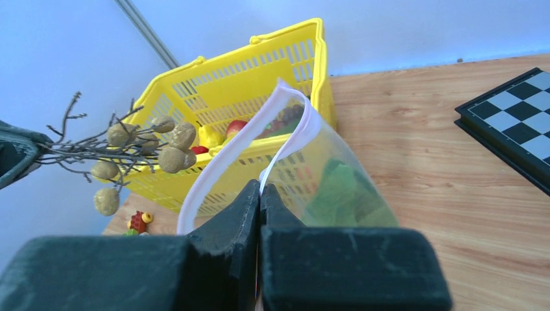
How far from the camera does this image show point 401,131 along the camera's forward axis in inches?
23.07

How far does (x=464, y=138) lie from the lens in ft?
1.698

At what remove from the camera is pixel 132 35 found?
90.3 cm

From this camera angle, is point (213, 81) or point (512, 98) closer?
point (512, 98)

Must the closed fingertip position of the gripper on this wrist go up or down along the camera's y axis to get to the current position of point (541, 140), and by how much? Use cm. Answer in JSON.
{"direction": "up", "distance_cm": 3.9}

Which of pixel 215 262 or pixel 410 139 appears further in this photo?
pixel 410 139

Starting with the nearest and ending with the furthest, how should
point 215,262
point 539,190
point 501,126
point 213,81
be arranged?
1. point 215,262
2. point 539,190
3. point 501,126
4. point 213,81

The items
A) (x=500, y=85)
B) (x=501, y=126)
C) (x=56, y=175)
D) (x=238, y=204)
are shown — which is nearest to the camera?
(x=238, y=204)

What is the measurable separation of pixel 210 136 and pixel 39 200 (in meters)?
0.465

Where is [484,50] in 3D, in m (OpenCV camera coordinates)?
(0.478, -0.234, 0.621)

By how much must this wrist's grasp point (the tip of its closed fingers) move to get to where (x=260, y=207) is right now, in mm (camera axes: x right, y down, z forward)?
(1, 4, -36)

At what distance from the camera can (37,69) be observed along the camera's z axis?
0.696m

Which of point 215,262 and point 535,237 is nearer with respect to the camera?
point 215,262

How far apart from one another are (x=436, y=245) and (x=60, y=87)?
936 mm

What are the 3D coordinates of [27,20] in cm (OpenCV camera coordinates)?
(-60.2, -32.9, 67.9)

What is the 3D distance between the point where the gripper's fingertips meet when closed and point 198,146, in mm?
583

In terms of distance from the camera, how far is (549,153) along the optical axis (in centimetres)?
40.8

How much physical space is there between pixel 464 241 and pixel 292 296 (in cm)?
49.5

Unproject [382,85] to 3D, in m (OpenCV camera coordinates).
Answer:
(0.278, -0.173, 0.697)

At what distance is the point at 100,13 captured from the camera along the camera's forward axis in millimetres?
818

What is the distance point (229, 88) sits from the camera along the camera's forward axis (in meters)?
0.681

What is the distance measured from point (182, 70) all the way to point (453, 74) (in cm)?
62.7

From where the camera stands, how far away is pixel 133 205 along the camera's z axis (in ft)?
2.667

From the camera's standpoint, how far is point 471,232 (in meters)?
0.418

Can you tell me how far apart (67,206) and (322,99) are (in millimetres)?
759

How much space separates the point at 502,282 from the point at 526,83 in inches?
13.90

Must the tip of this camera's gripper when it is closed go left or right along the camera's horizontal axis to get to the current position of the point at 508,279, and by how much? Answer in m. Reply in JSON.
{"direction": "right", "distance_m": 0.320}
